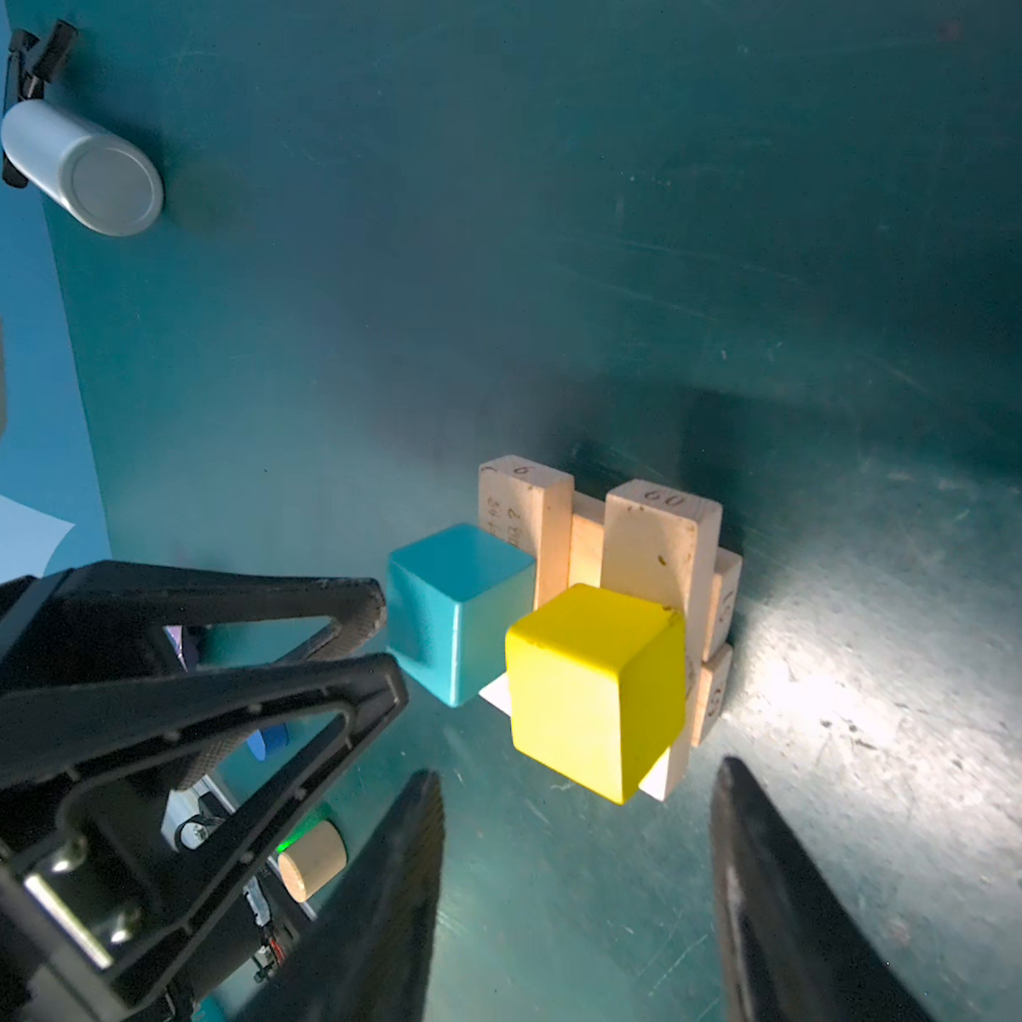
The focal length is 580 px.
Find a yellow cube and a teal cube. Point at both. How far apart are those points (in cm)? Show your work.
Yellow cube: at (598, 651), depth ~ 12.0 cm
Teal cube: at (462, 580), depth ~ 14.6 cm
Gap in the image plane ~ 3.4 cm
Depth gap = 14.6 - 12.0 = 2.6 cm
Distance = sqrt(gap in the image plane**2 + depth gap**2) = sqrt(3.4**2 + 2.6**2) = 4.3 cm
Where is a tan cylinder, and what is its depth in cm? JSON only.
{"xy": [309, 864], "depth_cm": 34.3}
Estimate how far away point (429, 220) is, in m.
0.199
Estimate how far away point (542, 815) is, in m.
0.231
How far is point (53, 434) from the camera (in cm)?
51.6
